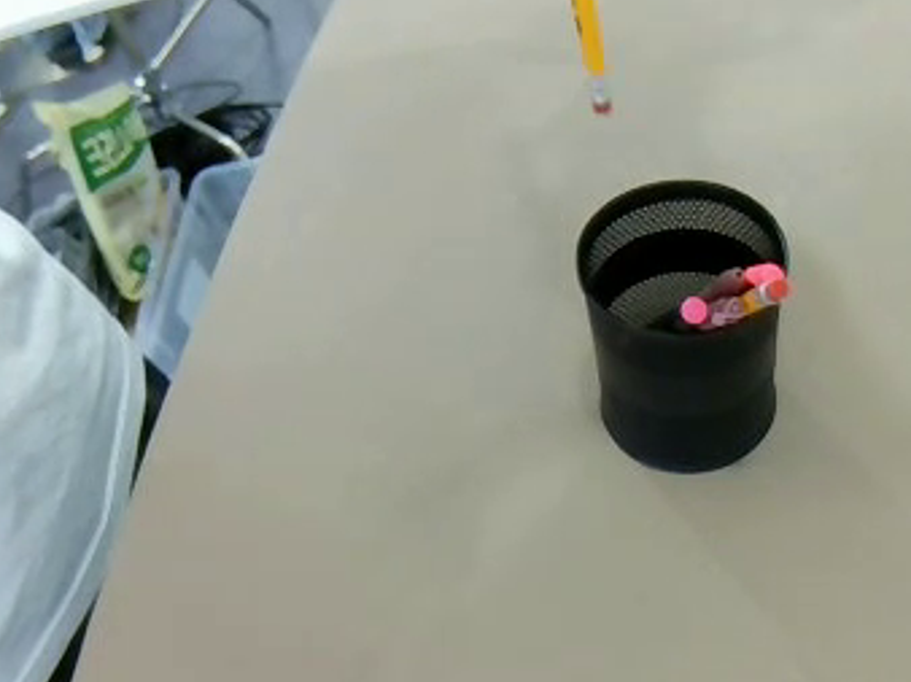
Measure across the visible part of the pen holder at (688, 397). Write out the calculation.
Physical size ≈ 12.5 cm
Opposite edges: (681, 181), (681, 470)
Size in the image = 470 - 181 = 289 px
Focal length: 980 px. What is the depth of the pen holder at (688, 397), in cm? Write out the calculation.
Depth = focal length * physical size / size in the image = 980 * 12.5 / 289 = 42.4 cm
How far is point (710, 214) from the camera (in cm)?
39.1
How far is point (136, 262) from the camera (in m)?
1.764
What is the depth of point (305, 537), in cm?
45.0
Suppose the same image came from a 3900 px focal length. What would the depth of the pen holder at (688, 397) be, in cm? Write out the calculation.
Depth = focal length * physical size / size in the image = 3900 * 12.5 / 289 = 168.7 cm
